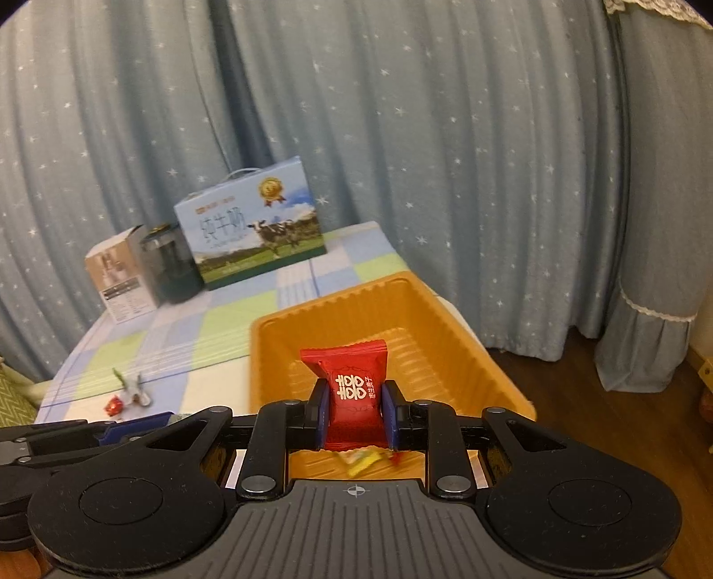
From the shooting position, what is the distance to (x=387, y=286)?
0.421m

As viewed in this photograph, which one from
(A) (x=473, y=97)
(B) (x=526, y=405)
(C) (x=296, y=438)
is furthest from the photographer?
(A) (x=473, y=97)

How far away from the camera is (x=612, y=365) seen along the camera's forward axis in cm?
101.0

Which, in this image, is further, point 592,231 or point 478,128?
point 592,231

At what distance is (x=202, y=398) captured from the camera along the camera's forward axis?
0.404 m

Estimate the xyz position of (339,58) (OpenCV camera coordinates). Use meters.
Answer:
(-0.042, -0.613, 0.648)

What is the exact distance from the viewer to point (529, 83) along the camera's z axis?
0.725m

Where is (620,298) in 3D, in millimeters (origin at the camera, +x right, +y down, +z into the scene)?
(963, -38, 934)

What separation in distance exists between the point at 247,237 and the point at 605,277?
50.47 inches

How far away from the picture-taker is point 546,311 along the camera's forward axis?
1.116 meters

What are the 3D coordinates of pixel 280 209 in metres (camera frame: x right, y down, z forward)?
(-0.151, -0.196, 0.634)

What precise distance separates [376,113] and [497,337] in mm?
970

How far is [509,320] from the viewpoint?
48.13 inches

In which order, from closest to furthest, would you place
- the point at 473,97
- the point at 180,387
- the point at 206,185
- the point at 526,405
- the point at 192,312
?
the point at 526,405
the point at 180,387
the point at 192,312
the point at 206,185
the point at 473,97

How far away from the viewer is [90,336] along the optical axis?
651 millimetres

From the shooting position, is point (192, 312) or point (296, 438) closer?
point (296, 438)

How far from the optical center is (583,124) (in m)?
0.789

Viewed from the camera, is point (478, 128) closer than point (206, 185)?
No

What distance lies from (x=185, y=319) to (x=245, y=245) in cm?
19.5

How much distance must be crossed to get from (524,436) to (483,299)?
1.197m

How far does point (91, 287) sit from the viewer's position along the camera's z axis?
0.834 meters

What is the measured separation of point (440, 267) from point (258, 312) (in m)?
0.620

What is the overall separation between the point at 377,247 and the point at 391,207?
0.275 meters
